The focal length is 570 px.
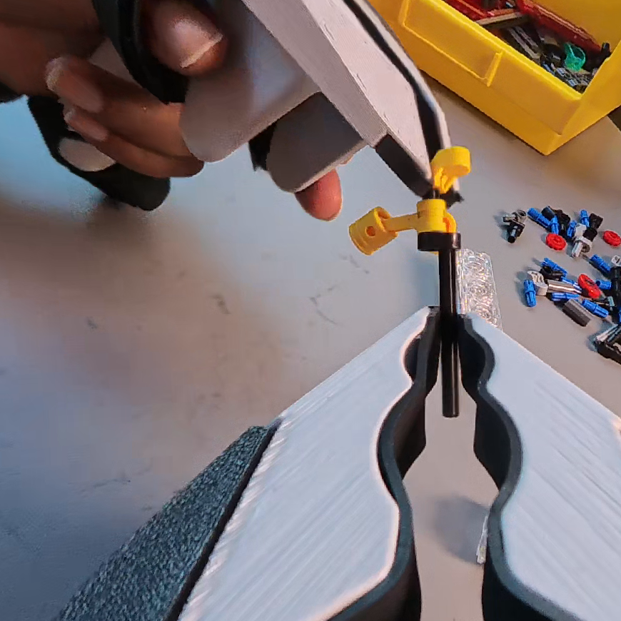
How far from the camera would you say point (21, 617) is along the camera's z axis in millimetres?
161

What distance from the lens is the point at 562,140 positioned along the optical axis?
0.404m

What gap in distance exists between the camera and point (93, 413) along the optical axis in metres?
0.205

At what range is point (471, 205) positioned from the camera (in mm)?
338

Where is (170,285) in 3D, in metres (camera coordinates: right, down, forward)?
(-0.050, -0.007, 0.250)

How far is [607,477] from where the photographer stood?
0.076 metres

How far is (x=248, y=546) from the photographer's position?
0.252 feet

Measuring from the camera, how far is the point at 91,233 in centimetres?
26.2

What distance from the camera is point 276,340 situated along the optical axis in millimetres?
239

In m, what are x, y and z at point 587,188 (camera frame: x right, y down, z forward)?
(0.200, -0.088, 0.389)
